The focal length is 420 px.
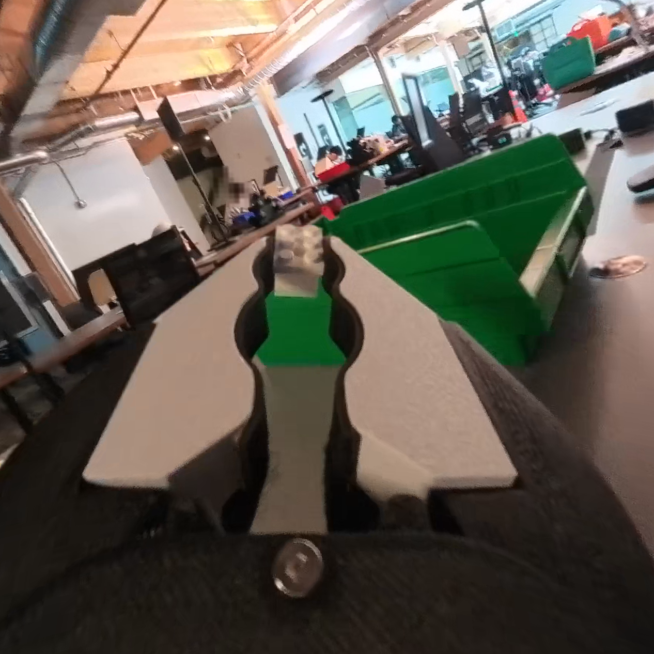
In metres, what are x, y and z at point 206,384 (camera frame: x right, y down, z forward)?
(-0.023, 0.010, 0.080)

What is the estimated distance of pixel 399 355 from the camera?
89mm

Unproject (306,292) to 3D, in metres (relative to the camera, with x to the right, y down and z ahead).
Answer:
(-0.007, -0.012, 0.135)

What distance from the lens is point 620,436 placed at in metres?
0.204

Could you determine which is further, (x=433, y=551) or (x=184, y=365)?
(x=184, y=365)

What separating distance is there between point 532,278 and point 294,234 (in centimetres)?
17.9

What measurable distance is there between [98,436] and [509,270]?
0.217 m

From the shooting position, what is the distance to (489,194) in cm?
41.1

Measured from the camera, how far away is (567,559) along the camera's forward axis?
0.198 feet

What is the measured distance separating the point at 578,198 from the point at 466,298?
172 mm

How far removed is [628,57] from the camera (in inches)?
114.87

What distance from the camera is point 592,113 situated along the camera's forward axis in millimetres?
1734

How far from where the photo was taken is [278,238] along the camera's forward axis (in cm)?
13.2

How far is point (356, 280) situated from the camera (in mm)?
110

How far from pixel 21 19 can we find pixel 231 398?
5194mm
